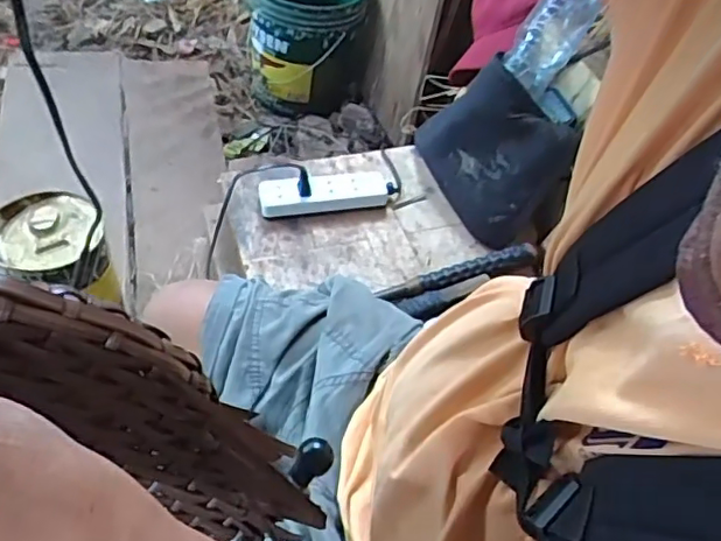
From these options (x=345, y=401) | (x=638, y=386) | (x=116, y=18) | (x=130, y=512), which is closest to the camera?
(x=130, y=512)

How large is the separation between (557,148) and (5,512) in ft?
2.419

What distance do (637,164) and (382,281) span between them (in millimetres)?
537

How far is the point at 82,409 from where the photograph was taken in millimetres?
279

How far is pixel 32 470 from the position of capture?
7.74 inches

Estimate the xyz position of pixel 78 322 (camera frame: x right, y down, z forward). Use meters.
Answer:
(-0.110, 0.020, 0.257)

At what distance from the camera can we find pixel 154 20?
2.053 metres

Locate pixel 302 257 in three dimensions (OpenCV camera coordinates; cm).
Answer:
(-7.4, -1.7, 83.9)

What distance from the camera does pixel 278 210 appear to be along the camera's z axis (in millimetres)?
862

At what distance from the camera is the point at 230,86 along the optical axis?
1.899 meters

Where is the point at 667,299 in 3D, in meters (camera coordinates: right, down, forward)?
(0.120, 0.011, 0.256)

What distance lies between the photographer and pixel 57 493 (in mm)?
199

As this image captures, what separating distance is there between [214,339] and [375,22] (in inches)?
55.60

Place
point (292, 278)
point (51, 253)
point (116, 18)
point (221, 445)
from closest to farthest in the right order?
1. point (221, 445)
2. point (292, 278)
3. point (51, 253)
4. point (116, 18)

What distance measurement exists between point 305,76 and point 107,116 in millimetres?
498

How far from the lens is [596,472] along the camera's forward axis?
0.284m

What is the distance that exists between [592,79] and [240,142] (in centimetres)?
100.7

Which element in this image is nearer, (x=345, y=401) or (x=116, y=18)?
(x=345, y=401)

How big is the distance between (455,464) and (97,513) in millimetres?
222

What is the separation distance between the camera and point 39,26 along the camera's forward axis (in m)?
2.002

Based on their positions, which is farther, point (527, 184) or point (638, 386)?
point (527, 184)

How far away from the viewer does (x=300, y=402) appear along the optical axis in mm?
587

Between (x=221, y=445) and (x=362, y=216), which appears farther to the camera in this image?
(x=362, y=216)
